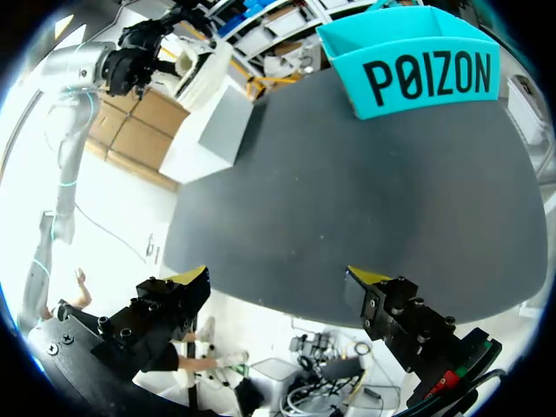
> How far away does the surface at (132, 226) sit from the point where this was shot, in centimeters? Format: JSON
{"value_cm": 114.9}
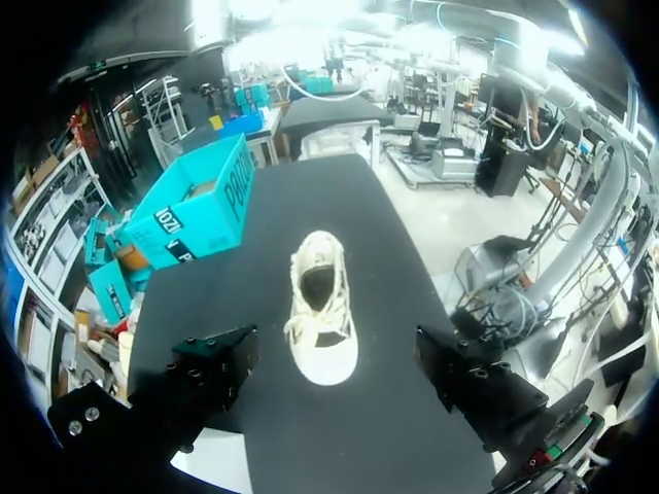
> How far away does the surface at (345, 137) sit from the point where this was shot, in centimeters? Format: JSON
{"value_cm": 265.1}
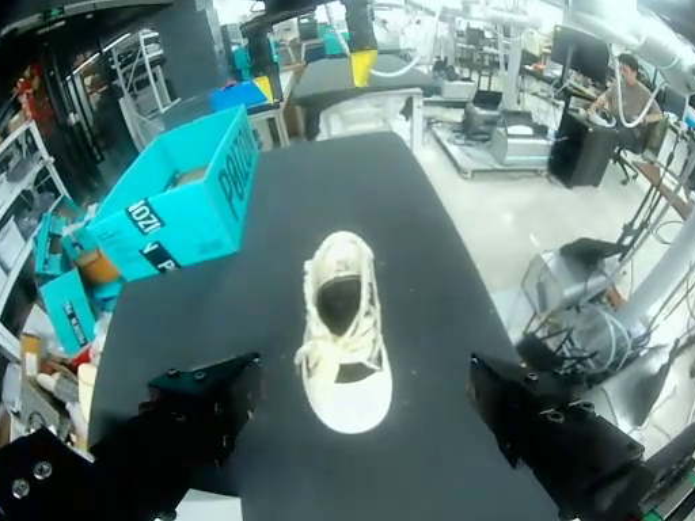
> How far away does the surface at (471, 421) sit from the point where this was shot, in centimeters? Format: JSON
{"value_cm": 26.5}
